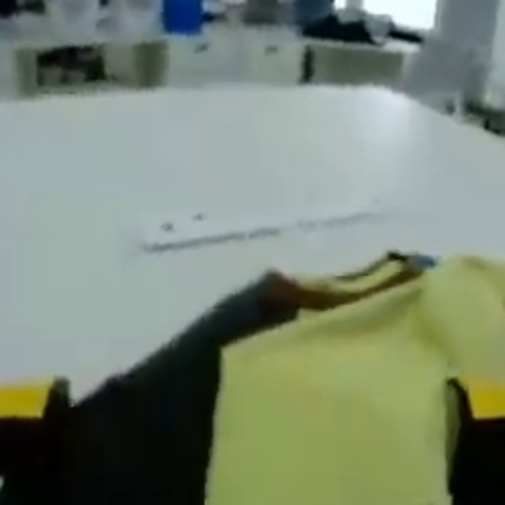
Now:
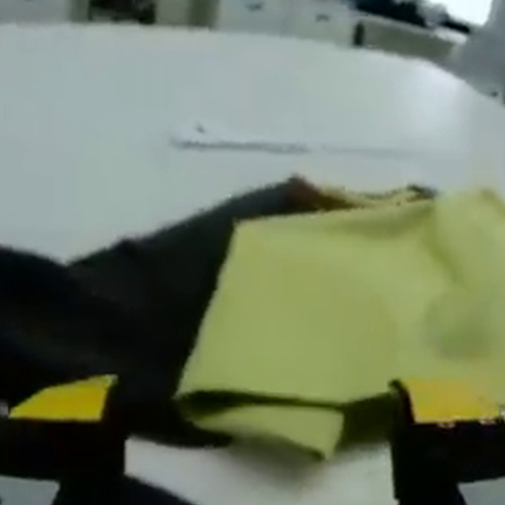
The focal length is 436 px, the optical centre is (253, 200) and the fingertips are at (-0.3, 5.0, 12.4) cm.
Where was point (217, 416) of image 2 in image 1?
out of view
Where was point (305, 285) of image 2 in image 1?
[300, 411]
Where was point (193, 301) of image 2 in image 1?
[194, 448]
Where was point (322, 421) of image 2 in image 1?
out of view
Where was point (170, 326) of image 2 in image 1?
[178, 477]
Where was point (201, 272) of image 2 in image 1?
[195, 416]
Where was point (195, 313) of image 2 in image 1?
[199, 463]
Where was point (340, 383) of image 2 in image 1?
out of view
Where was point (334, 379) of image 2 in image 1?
out of view
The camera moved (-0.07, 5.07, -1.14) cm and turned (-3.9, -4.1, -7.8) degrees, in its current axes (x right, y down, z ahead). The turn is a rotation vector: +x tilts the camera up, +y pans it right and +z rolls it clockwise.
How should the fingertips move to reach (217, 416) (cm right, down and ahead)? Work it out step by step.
Same point in image 1: out of view, so can't triangulate
Estimated depth ≈ 14.8 cm
Right of the camera ≈ -1.3 cm
Down from the camera ≈ 8.1 cm
Offset = (right, down, depth) - fingertips = (-1.3, 8.1, 14.8) - (-0.3, 5.0, 12.4) = (-1.0, 3.1, 2.4) cm
Is that point where the fingertips would close? no
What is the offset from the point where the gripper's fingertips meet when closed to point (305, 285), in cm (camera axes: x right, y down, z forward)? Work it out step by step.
Same point in image 1: (300, 411)
Lens distortion: too large to triangulate
Estimated depth ≈ 21.3 cm
Right of the camera = (x - centre x) * depth / focal length = (305 - 253) * 21.3 / 436 = 2.5 cm
Down from the camera = (y - centre y) * depth / focal length = (285 - 200) * 21.3 / 436 = 4.2 cm
Offset = (right, down, depth) - fingertips = (2.5, 4.2, 21.3) - (-0.3, 5.0, 12.4) = (2.8, -0.8, 8.9) cm
Is that point where the fingertips would close? no
